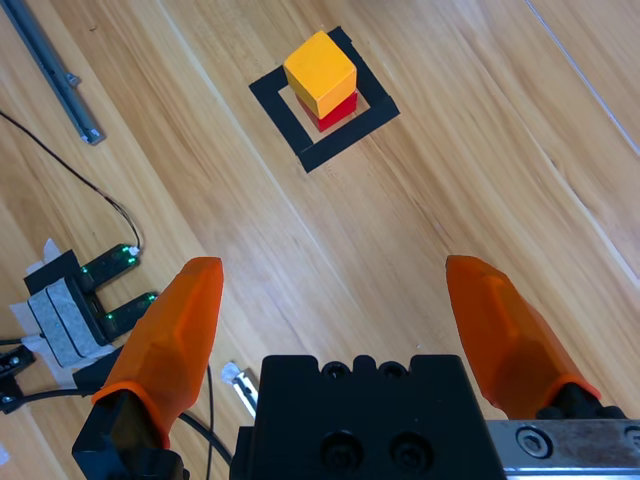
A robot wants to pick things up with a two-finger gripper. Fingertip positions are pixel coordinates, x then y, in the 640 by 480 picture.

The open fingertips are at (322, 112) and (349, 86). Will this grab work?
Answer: No

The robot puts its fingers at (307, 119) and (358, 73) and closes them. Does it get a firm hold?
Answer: Yes

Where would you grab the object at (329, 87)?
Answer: [[296, 42], [349, 123]]

